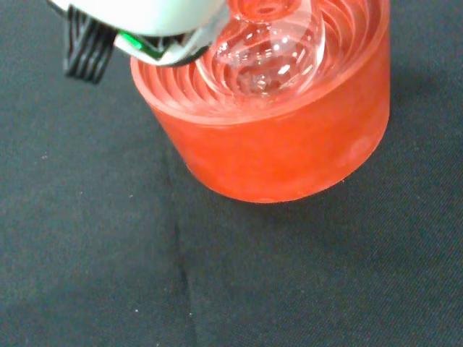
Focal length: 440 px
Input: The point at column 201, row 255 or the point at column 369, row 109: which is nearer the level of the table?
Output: The one that's lower is the point at column 201, row 255.
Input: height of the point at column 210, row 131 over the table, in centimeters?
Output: The point at column 210, row 131 is 4 centimetres above the table.
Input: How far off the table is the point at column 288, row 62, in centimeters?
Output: Measured up from the table, the point at column 288, row 62 is at 4 centimetres.
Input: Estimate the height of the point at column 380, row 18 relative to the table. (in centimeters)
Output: Relative to the table, the height of the point at column 380, row 18 is 5 centimetres.
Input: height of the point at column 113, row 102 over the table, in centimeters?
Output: The point at column 113, row 102 is 0 centimetres above the table.
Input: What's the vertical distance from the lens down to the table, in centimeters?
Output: The lens's height over the table is 15 centimetres.
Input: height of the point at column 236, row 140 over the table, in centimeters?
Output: Measured up from the table, the point at column 236, row 140 is at 4 centimetres.
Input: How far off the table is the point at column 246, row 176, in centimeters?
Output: The point at column 246, row 176 is 2 centimetres above the table.
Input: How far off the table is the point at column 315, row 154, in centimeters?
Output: The point at column 315, row 154 is 2 centimetres above the table.
